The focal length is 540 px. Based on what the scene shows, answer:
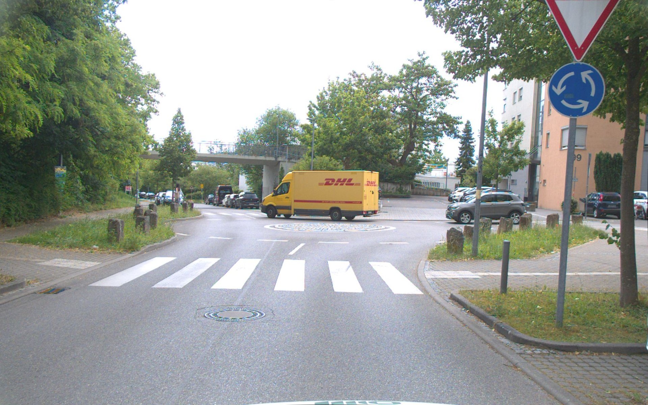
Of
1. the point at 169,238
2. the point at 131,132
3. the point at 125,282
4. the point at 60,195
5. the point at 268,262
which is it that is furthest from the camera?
the point at 60,195

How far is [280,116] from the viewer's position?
71.8 m

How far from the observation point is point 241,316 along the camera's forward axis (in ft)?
22.7

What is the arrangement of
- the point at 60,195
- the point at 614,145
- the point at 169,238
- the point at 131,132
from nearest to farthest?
the point at 169,238 < the point at 131,132 < the point at 60,195 < the point at 614,145

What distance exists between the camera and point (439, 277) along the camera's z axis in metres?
10.5

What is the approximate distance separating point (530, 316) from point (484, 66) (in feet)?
12.1

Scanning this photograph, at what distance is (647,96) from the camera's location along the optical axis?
26.3 ft

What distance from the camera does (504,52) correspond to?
7.68m

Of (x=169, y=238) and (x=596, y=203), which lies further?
(x=596, y=203)

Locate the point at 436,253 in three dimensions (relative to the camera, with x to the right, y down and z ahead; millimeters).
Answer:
(2726, 1314, 13895)

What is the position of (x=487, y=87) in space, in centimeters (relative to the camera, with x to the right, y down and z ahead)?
(391, -262, 1347)

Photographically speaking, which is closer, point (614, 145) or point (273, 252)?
point (273, 252)

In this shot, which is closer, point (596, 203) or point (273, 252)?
point (273, 252)

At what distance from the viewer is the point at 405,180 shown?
62154 millimetres

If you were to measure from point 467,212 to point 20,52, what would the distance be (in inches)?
920

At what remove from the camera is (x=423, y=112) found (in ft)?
209

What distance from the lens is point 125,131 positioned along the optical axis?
18.1 m

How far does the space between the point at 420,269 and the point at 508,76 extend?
452 centimetres

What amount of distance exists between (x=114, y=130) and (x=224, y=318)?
1424 centimetres

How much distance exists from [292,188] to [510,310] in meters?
25.1

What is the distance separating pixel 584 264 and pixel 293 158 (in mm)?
59957

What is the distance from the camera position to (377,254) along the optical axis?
1425 cm

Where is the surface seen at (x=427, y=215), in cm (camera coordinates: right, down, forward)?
(623, 97, 3464)
